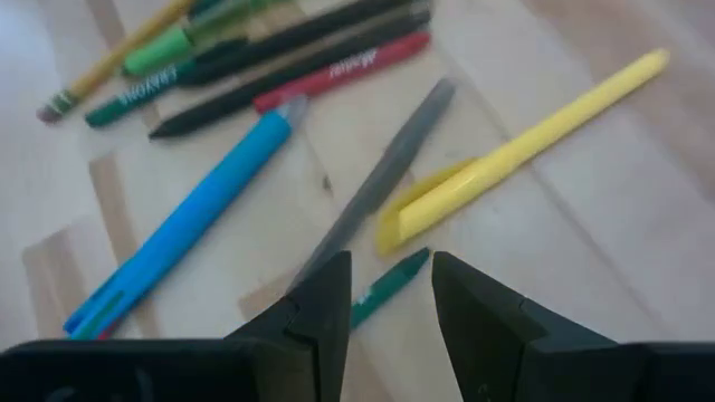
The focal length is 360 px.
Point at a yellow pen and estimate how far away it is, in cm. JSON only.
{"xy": [438, 195], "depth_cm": 13.8}
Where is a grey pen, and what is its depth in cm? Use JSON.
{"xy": [375, 189], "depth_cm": 14.9}
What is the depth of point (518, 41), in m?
0.162
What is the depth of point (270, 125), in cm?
15.8
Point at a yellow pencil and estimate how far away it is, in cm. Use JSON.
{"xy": [63, 102], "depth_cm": 18.8}
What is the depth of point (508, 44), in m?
0.162
